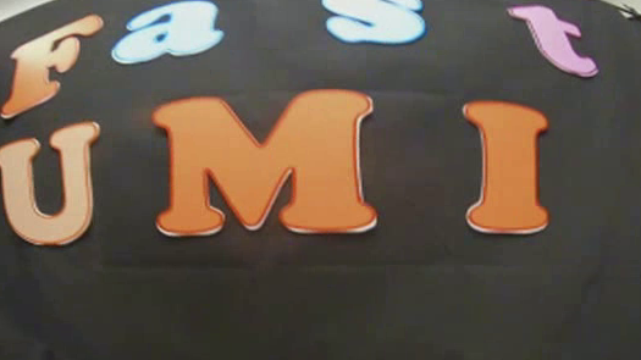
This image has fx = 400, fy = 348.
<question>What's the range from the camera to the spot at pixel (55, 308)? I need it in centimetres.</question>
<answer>~78.3 centimetres</answer>
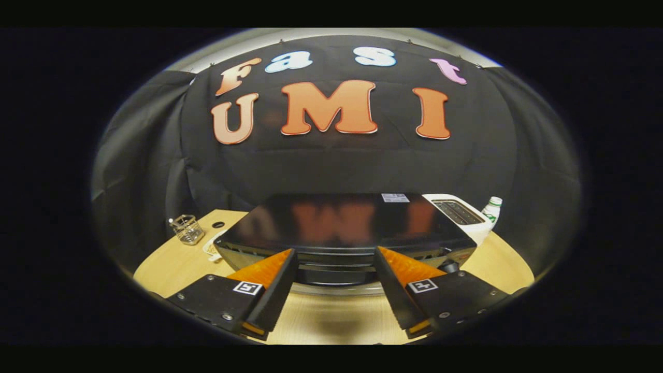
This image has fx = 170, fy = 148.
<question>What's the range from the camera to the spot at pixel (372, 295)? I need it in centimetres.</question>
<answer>~29.3 centimetres</answer>
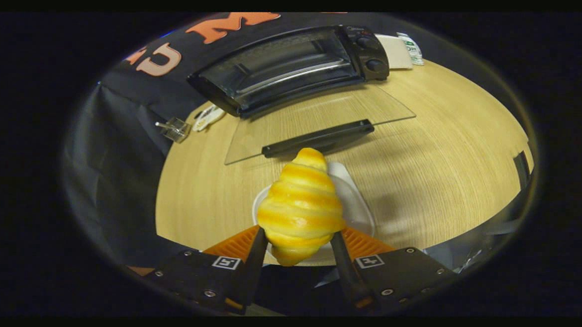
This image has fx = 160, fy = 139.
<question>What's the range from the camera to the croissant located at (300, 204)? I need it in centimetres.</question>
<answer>~11.0 centimetres</answer>
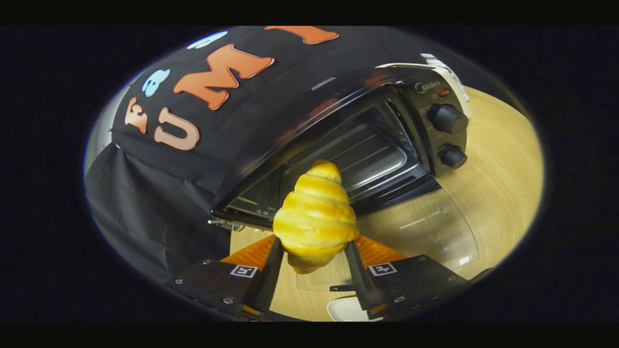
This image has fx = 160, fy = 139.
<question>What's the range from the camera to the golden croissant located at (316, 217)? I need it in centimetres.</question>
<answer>~11.2 centimetres</answer>
